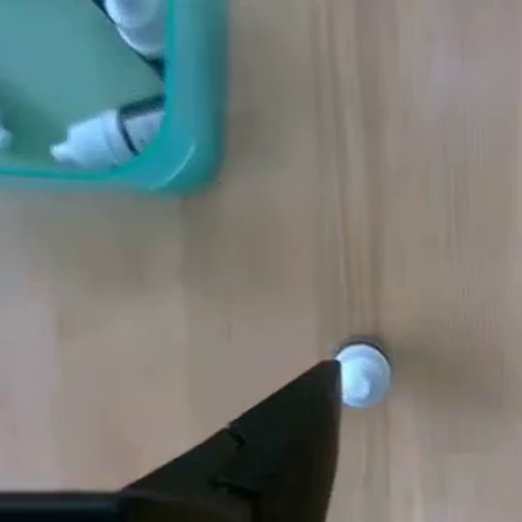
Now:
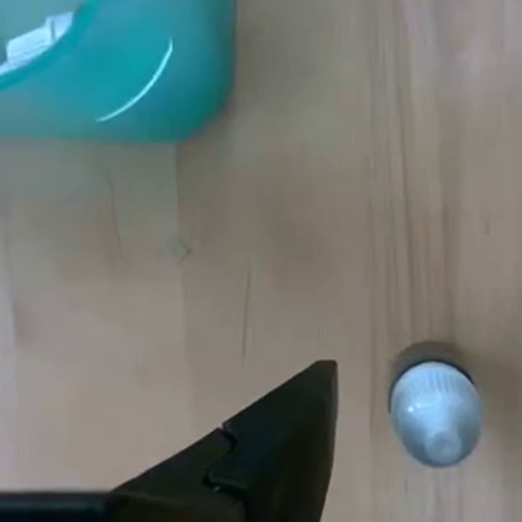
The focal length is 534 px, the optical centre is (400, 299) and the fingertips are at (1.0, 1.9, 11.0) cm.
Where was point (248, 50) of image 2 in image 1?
[233, 130]
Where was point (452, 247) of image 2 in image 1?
[377, 268]
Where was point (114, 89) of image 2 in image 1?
[156, 170]
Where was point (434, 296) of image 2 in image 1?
[365, 303]
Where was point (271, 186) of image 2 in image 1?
[250, 227]
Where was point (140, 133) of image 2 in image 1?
[160, 194]
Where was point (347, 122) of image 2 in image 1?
[304, 181]
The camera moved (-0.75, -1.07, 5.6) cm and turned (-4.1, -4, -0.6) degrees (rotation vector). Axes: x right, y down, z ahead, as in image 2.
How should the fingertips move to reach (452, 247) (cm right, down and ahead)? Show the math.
In image 1: (377, 268)
Lens distortion: small
Without the rotation = (377, 268) rotated by (4.1, 4, 0.6) degrees = (415, 229)
Disparity in x = 415 − 452 = -37 px
Pixels from centre = 415 − 400 = 15 px
Depth = (focal length × move right − pixels from centre × move ahead) / disparity = (534 × (-0.75) − 15 × 5.6) / (-37) = (-400.5 − 84) / (-37) = -484.5 / (-37) = 13.1 cm
Right of the camera = (x − centre x) × depth / focal length = (452 − 400) × 13.1 / 534 = 1.3 cm
Down from the camera = (y − centre y) × depth / focal length = (247 − 299) × 13.1 / 534 = -1.3 cm
Offset = (right, down, depth) − fingertips = (1.3, -1.3, 13.1) − (1.0, 1.9, 11.0) = (0.3, -3.2, 2.1) cm
Between the fingers? no
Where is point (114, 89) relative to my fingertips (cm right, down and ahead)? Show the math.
In image 1: (156, 170)
Lens distortion: small
Without the rotation = (156, 170) rotated by (4.1, 4, 0.6) degrees = (197, 131)
Disparity in x = 197 − 114 = 83 px
Pixels from centre = 197 − 400 = -203 px
Depth = (focal length × move right − pixels from centre × move ahead) / disparity = (534 × (-0.75) − (-203) × 5.6) / 83 = (-400.5 − (-1136.8)) / 83 = 736.3 / 83 = 8.9 cm
Right of the camera = (x − centre x) × depth / focal length = (114 − 400) × 8.9 / 534 = -4.8 cm
Down from the camera = (y − centre y) × depth / focal length = (89 − 299) × 8.9 / 534 = -3.5 cm
Offset = (right, down, depth) − fingertips = (-4.8, -3.5, 8.9) − (1.0, 1.9, 11.0) = (-5.8, -5.4, -2.1) cm
Between the fingers? no
